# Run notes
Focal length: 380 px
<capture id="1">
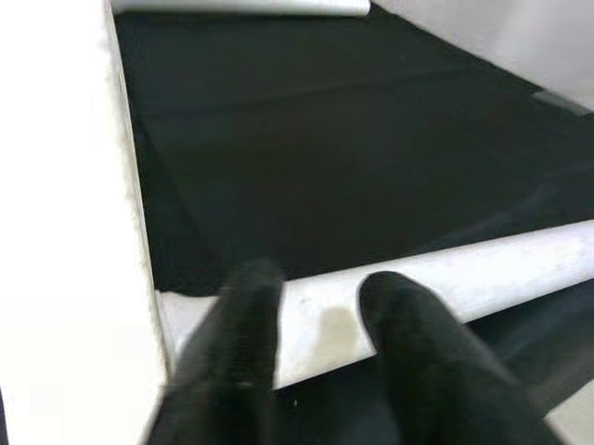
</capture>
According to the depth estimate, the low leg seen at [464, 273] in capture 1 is 7.0 inches from the camera.
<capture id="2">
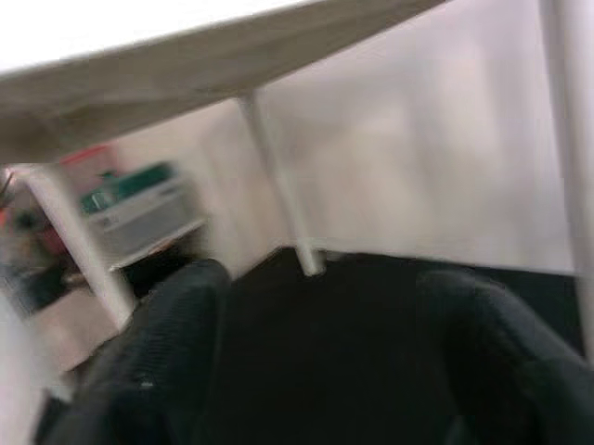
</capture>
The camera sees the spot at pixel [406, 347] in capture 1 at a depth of 2.8 inches.
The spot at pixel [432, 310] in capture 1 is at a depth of 3.0 inches.
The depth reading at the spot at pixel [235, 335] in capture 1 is 2.7 inches.
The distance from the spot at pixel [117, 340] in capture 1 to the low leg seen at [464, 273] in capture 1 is 5.8 inches.
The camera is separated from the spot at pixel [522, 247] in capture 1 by 7.9 inches.
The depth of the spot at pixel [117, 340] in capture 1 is 4.2 inches.
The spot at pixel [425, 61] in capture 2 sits 19.5 inches from the camera.
